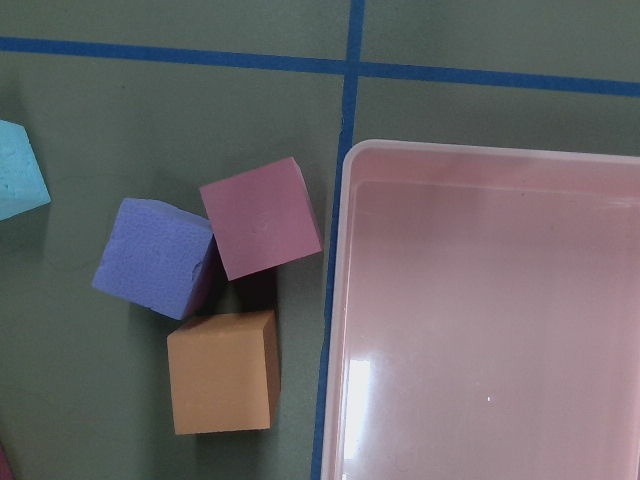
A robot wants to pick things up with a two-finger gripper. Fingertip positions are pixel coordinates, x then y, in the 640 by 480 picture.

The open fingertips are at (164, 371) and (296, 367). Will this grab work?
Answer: Yes

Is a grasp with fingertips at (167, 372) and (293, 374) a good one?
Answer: Yes

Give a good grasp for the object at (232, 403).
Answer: [[165, 380], [294, 356]]

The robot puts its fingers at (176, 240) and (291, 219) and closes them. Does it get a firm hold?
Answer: No

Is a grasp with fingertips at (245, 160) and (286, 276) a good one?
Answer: Yes

